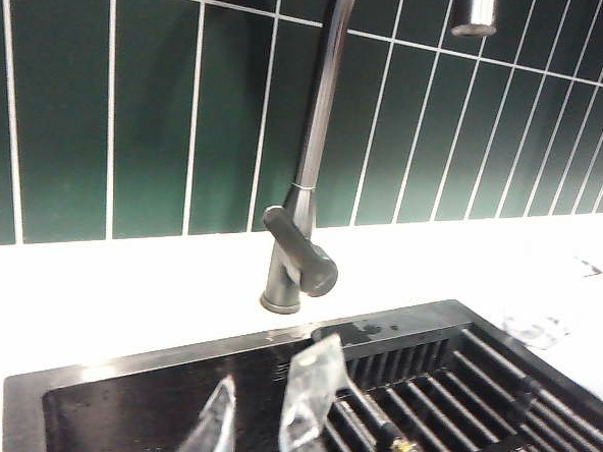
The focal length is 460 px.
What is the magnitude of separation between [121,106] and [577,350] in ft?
1.841

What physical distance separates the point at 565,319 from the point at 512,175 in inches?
10.17

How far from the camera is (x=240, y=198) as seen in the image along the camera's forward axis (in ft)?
1.730

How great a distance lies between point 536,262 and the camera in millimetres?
792

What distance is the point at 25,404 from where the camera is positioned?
1.078ft

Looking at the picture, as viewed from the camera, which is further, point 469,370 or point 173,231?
point 469,370

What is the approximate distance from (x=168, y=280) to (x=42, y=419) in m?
0.207

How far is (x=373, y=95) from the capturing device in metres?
0.562

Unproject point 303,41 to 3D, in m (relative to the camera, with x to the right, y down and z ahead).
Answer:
(0.002, -0.195, 0.489)

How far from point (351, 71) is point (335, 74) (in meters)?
0.114

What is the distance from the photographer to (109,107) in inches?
16.65

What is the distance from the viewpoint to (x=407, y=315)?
0.537 metres

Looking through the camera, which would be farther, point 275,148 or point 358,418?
point 275,148

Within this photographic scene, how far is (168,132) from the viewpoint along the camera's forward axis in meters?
0.458

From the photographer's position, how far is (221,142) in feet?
1.604

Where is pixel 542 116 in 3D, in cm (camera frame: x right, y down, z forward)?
(38.7, -17.6, 74.4)

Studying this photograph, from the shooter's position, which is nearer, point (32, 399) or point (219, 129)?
point (32, 399)
